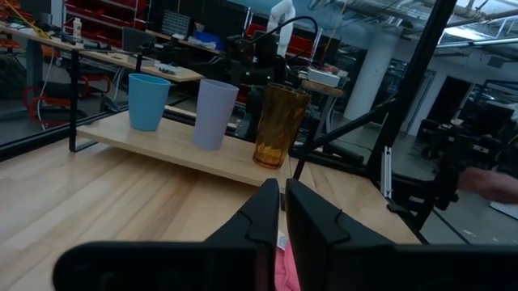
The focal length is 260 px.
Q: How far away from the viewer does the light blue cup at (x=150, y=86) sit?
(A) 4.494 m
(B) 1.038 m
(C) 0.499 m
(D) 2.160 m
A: C
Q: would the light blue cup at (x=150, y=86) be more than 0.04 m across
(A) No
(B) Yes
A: B
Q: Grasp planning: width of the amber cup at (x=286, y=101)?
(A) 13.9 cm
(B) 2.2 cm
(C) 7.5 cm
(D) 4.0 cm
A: C
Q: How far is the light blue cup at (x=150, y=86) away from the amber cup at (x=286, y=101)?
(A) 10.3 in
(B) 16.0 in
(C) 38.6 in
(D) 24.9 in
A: A
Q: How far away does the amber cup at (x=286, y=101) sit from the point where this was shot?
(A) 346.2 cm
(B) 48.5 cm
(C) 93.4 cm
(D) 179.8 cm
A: B
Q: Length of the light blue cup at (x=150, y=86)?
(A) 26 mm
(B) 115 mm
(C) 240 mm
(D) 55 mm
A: B
